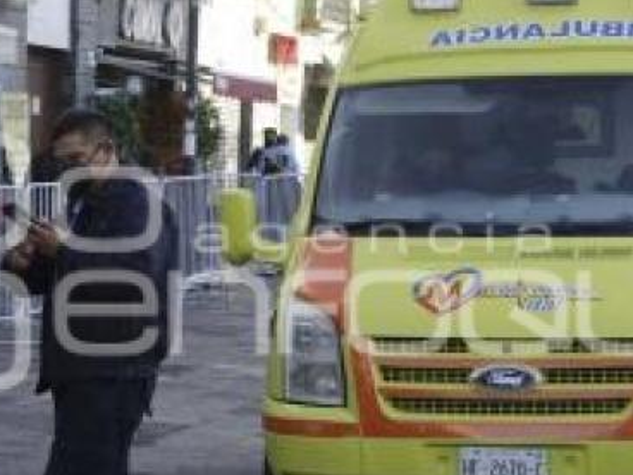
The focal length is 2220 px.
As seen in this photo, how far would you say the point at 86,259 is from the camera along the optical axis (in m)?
6.77

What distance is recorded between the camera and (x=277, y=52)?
37.1 metres

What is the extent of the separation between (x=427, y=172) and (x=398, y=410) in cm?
132

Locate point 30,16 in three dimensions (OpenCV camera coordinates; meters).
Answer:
(-3.37, -2.60, 25.97)

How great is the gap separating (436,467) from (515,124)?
1701mm

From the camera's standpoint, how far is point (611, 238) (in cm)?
834

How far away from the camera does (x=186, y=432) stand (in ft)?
41.1

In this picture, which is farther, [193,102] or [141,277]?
[193,102]

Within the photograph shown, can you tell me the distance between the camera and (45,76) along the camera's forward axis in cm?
2715

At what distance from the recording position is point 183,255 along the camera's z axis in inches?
796

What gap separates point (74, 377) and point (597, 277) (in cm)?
216

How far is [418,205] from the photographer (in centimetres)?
876

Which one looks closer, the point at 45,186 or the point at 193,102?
the point at 45,186

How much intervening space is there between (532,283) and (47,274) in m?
1.99

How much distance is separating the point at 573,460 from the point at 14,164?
57.0ft

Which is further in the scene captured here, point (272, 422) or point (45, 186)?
point (45, 186)

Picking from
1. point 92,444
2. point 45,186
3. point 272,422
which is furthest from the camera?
point 45,186

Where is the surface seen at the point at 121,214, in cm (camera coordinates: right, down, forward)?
(-61, -7, 687)

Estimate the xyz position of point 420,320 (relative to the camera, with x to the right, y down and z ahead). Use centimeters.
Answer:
(37, 30, 796)

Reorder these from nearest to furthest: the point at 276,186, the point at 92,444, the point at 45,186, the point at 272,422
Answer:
the point at 92,444, the point at 272,422, the point at 45,186, the point at 276,186

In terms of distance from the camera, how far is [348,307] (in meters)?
8.09

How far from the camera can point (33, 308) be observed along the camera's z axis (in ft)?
57.0

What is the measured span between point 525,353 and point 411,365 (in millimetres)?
410
